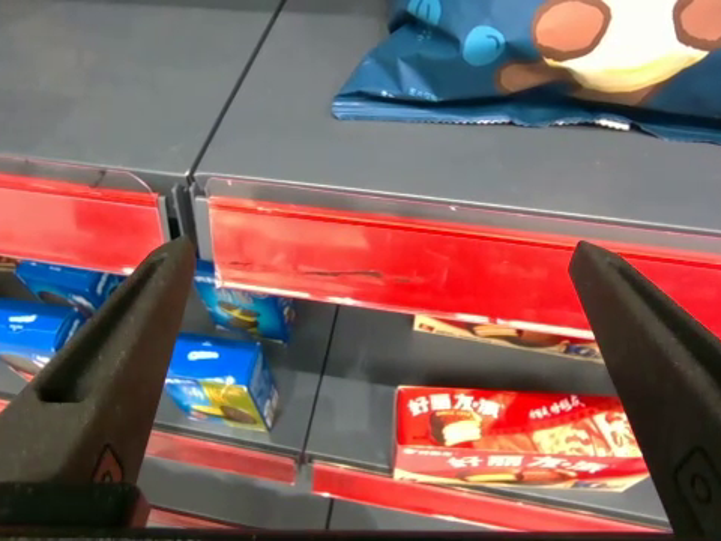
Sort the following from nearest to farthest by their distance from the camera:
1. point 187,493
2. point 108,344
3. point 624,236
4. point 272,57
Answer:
1. point 108,344
2. point 624,236
3. point 272,57
4. point 187,493

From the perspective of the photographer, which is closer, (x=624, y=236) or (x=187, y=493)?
(x=624, y=236)

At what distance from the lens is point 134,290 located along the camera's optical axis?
10.0 centimetres

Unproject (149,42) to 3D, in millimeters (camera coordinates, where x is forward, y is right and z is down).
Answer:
(259, -113, -122)

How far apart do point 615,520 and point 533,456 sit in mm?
144

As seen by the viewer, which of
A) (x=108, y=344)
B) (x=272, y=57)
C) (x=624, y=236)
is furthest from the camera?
(x=272, y=57)

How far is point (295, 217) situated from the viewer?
0.195 meters

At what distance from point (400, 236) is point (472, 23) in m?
0.082

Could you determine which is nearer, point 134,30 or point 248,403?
point 134,30

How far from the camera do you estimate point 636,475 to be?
0.467 m

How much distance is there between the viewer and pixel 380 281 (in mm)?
204

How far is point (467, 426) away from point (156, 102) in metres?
0.371

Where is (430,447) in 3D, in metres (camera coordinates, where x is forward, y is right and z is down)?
(0.447, 0.063, 0.161)

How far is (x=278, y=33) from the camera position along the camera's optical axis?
258 millimetres

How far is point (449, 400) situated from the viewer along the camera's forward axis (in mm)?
465

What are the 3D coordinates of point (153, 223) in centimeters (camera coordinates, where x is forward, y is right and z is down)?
(21.0, -8.9, -2.0)

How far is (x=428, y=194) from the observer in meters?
0.192

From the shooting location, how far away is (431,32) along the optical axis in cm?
19.7

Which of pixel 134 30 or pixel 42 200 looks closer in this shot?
pixel 42 200

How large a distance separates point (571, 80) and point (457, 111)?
46 millimetres

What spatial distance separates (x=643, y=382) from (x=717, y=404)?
18mm

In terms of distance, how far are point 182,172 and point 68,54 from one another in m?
0.122

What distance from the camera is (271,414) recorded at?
1.803 feet
